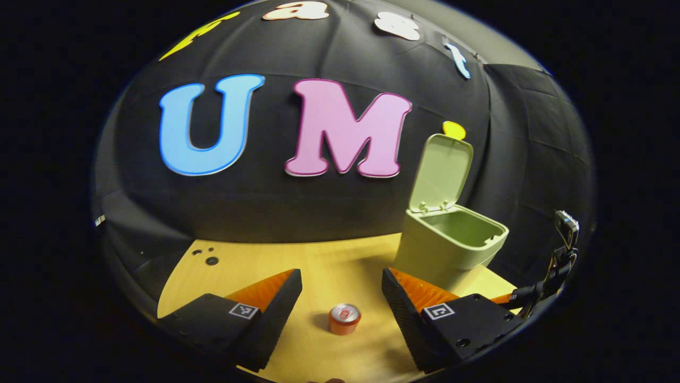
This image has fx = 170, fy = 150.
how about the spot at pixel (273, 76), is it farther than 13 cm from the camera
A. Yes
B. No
A.
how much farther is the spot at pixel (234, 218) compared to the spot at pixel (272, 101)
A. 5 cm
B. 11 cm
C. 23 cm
B.
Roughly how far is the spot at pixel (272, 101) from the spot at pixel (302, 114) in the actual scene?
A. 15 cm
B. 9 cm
B.
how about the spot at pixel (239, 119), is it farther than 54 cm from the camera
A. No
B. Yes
A.
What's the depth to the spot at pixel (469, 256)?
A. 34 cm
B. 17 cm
B.
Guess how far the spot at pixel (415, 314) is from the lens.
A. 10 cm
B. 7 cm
B.
